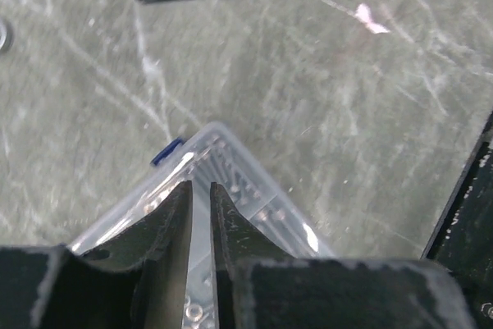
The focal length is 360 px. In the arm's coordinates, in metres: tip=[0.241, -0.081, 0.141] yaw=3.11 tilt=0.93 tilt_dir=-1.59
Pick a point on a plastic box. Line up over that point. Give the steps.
Plastic box: pixel (212, 159)
Where the gripper would land: (212, 179)
Gap right in the image ~ 0.000 m
Gap up in the image ~ 0.016 m
Image right, in the arm's axes = (cos(yaw), sin(yaw)) = (cos(3.11), sin(3.11)) = (-1.000, 0.032)
Image up, in the arm's axes = (-sin(yaw), cos(yaw)) = (-0.032, -1.000)
Move = gap right * image right + gap up * image up = 0.000 * (-1.000, 0.032) + 0.016 * (-0.032, -1.000) = (-0.001, -0.016) m
New position = tip + move = (0.241, -0.081) + (-0.001, -0.016) = (0.240, -0.097) m
Distance to move = sqrt((-0.001)**2 + (-0.016)**2) = 0.016 m
Already lined up (within 0.02 m)? 0.016 < 0.02, so yes
